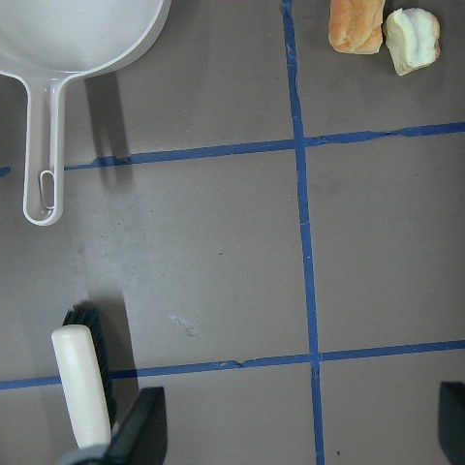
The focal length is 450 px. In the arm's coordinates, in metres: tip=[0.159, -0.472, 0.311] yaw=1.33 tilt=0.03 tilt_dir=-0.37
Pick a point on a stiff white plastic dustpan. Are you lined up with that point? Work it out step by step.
Stiff white plastic dustpan: at (46, 44)
Spot straight below the gripper: (278, 245)
Gap right in the picture ≈ -0.226 m
Gap up in the picture ≈ 0.208 m
Picture right, in the arm's axes = (cos(yaw), sin(yaw)) = (cos(1.33), sin(1.33)) = (0.238, 0.971)
Picture up, in the arm's axes = (-sin(yaw), cos(yaw)) = (-0.971, 0.238)
Move = gap right × picture right + gap up × picture up = -0.226 × (0.238, 0.971) + 0.208 × (-0.971, 0.238) = (-0.256, -0.170) m
Target = tip + move = (0.159, -0.472) + (-0.256, -0.170) = (-0.097, -0.642) m
Length of the move = √((-0.256)² + (-0.170)²) = 0.307 m
Lined up (within 0.02 m)? 0.307 ≥ 0.02, so no
